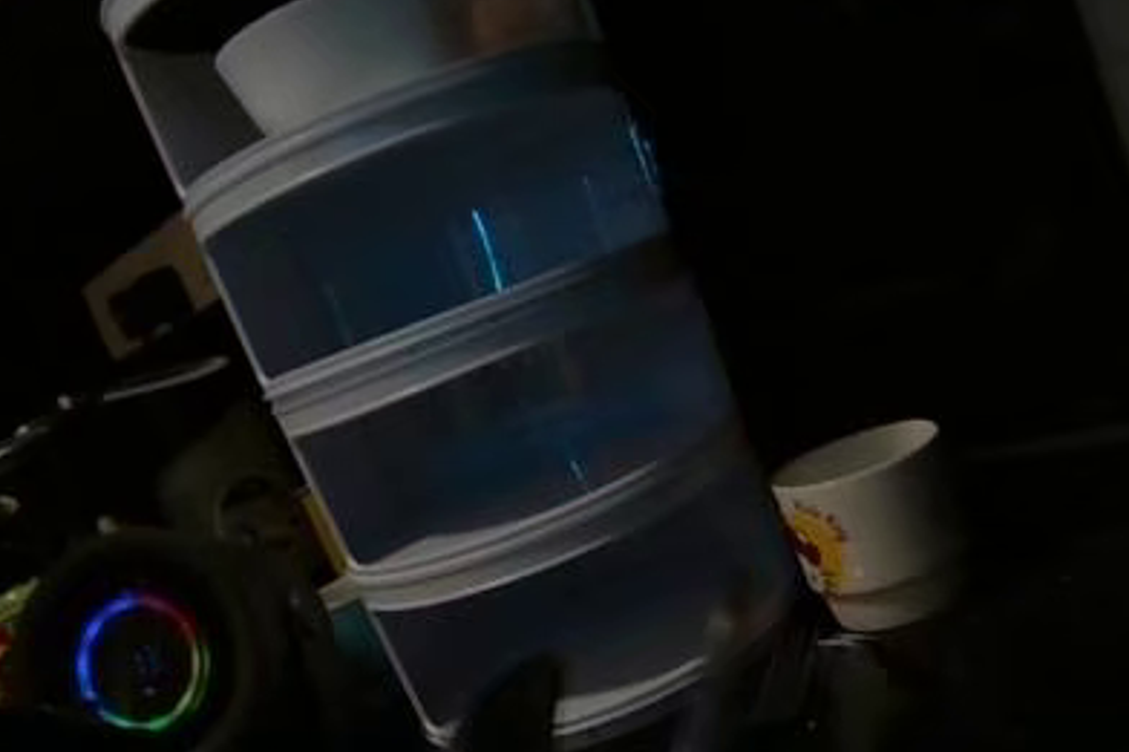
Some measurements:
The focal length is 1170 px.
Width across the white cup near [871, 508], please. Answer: 7.8 centimeters
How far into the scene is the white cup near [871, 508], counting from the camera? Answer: 54.3 centimeters
